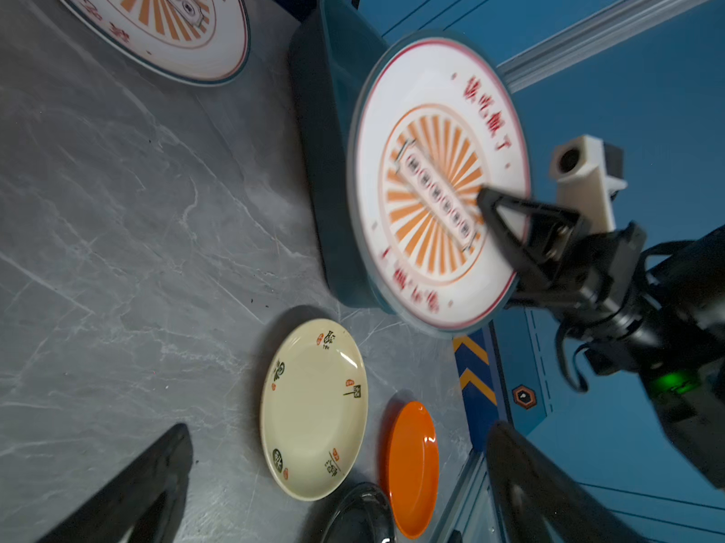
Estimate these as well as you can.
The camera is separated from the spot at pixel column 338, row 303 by 37.5 centimeters.
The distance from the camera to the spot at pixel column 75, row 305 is 16.7 centimeters.
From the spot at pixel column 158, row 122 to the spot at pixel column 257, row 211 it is 10.2 centimeters.
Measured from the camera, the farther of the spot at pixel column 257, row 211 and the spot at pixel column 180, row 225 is the spot at pixel column 257, row 211.
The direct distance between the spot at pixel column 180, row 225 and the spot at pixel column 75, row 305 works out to 8.3 centimeters.
